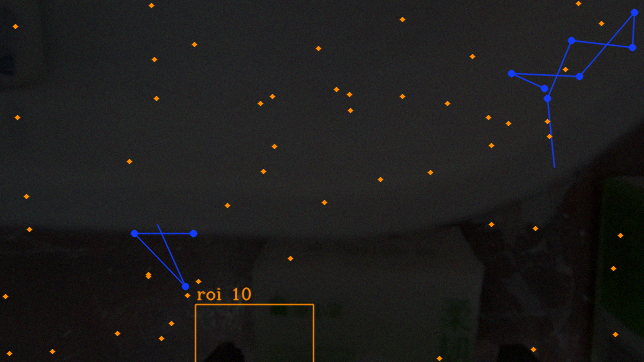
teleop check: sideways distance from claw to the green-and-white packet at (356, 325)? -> left: 0.3 cm
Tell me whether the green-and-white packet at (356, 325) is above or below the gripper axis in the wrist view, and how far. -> up: 2.1 cm
